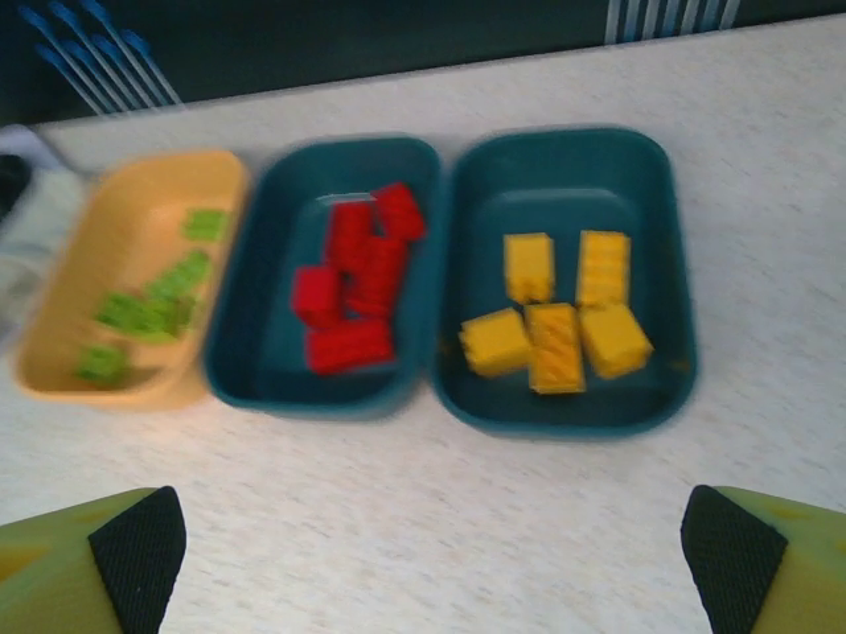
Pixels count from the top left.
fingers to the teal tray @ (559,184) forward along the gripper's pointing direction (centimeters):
38.4
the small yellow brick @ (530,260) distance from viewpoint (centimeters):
39.1
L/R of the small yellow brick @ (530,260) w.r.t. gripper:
right
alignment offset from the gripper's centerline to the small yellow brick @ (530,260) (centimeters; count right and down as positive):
[7.7, 5.9]
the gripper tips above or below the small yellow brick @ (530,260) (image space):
below
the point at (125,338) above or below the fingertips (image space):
above
